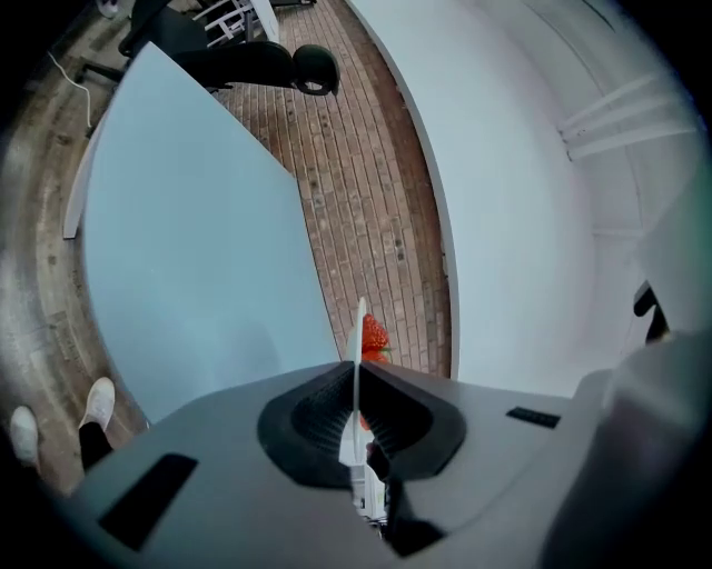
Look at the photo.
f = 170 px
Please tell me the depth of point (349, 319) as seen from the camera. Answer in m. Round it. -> 0.84 m
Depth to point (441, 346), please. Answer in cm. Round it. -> 89 cm
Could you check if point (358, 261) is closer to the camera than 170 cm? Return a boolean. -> True
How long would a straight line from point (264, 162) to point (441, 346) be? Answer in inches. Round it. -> 46 in
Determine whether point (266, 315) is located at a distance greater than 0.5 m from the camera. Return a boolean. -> False
